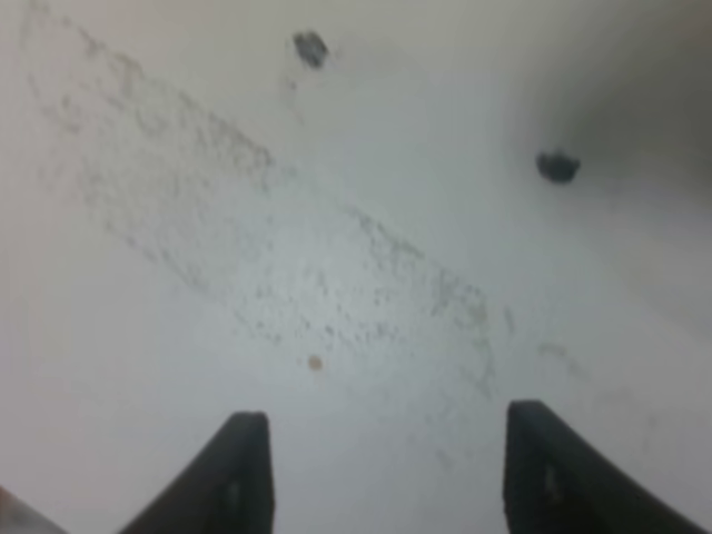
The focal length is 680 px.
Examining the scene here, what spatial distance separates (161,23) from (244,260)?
8.2cm

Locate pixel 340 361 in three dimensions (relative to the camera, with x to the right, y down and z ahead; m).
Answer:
(-0.006, 0.032, 0.237)

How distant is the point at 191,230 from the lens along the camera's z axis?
0.788 feet

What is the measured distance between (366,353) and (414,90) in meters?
0.089

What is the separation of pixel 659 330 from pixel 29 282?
0.227 m

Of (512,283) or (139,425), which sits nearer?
(512,283)

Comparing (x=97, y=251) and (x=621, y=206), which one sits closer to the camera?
(x=621, y=206)

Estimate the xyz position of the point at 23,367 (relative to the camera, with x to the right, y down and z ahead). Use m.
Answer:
(-0.137, 0.040, 0.280)

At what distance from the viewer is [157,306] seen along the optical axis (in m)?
0.253

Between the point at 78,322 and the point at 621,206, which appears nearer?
the point at 621,206

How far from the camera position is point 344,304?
0.231 m

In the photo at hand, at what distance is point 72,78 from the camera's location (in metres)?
0.237

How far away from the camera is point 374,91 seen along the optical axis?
208 millimetres

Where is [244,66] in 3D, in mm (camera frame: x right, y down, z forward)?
(-37, -65, 218)

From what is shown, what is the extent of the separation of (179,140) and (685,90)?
15.6 cm

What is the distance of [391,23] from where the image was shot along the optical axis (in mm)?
201

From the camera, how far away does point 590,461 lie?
93mm

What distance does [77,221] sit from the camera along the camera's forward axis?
25.3 cm

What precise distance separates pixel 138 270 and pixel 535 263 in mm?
142

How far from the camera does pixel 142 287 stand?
25.3 cm

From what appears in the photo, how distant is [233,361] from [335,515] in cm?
6.9
